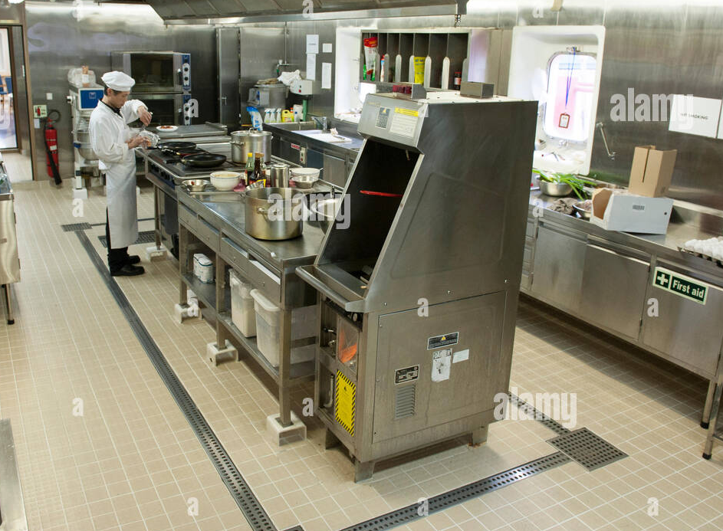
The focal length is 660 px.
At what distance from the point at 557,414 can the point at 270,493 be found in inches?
72.8

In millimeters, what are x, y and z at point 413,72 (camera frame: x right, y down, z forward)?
(530, -1996, 6829)

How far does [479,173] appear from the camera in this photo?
312 cm

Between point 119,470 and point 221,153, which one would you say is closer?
point 119,470

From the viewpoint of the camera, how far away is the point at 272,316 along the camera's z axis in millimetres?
3676

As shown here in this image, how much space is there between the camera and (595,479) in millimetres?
3491

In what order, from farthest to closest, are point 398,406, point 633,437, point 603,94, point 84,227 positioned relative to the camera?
point 84,227
point 603,94
point 633,437
point 398,406

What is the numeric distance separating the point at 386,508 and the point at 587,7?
4.12 metres

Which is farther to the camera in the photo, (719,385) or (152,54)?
(152,54)

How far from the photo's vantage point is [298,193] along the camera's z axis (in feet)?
13.5

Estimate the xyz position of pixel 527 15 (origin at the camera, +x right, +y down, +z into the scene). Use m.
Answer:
(1.43, -2.16, 5.77)

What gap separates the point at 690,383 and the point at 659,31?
243 centimetres

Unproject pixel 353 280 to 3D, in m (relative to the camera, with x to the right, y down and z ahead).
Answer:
(-0.04, 0.07, 3.17)

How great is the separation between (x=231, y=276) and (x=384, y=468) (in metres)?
1.51

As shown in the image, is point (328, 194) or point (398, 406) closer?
point (398, 406)

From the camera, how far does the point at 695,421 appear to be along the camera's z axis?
163 inches

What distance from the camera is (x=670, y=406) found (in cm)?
429

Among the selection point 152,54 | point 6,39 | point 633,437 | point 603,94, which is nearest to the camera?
point 633,437

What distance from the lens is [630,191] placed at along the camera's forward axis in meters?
4.63

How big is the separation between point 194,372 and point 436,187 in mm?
2221

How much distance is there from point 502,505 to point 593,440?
2.91 ft

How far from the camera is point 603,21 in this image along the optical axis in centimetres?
515

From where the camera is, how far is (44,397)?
12.8ft
